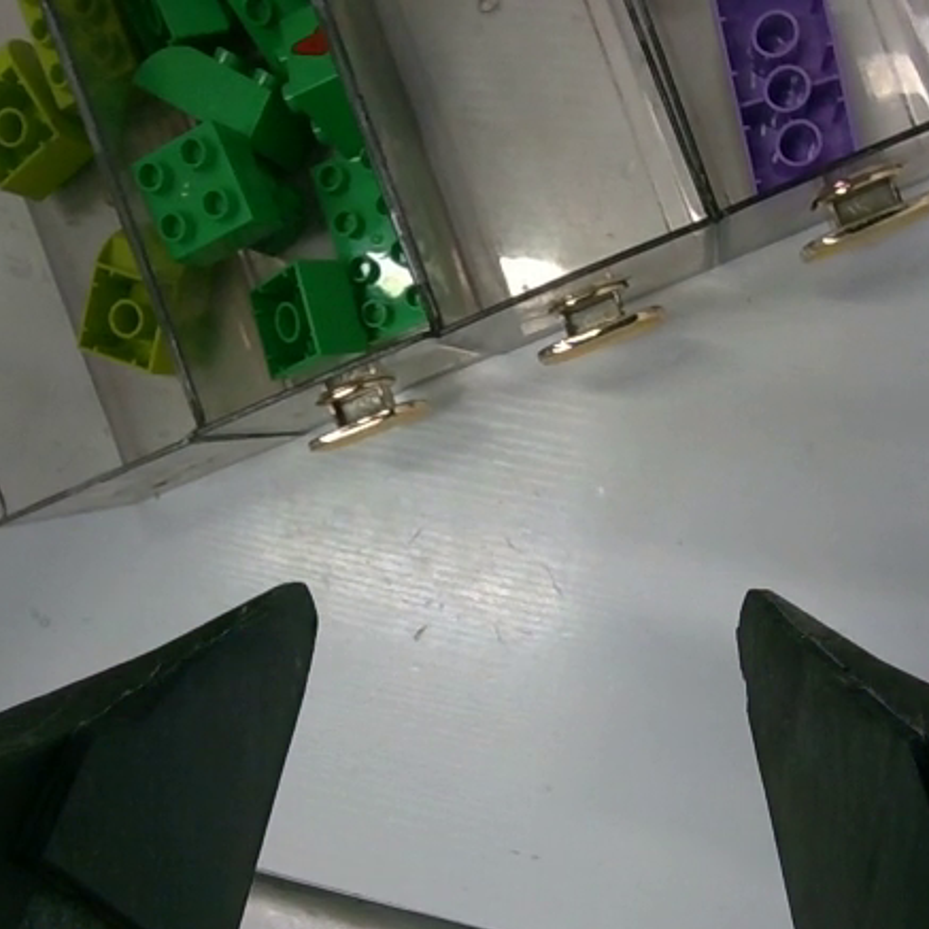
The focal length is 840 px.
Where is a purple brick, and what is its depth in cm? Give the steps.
Pixel: (779, 41)
Edges: (737, 96), (838, 74)
Span in pixels = √((838 − 737)² + (96 − 74)²) = 103 px
Real span ≈ 2.9 cm
Distance from the camera = focal length × real span / span in pixels = 840 × 2.9 / 103 = 23.7 cm
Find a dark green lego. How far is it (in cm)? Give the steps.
Pixel: (211, 200)
Edges: (160, 234), (266, 170)
Span in pixels = √((266 − 160)² + (234 − 170)²) = 124 px
Real span ≈ 3.9 cm
Distance from the camera = focal length × real span / span in pixels = 840 × 3.9 / 124 = 26.4 cm
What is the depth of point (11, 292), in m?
0.300
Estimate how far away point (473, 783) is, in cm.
30.9
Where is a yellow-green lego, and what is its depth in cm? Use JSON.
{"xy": [32, 147], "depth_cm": 29.6}
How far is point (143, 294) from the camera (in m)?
0.291
